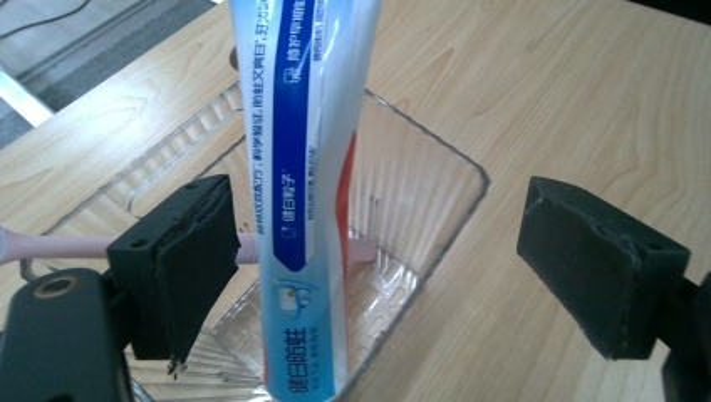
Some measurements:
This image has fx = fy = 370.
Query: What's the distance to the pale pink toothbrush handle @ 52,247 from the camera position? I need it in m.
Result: 0.095 metres
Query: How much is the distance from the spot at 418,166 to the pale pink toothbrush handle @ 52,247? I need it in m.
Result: 0.115 metres
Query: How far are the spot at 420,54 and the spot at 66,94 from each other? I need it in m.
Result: 1.235 metres
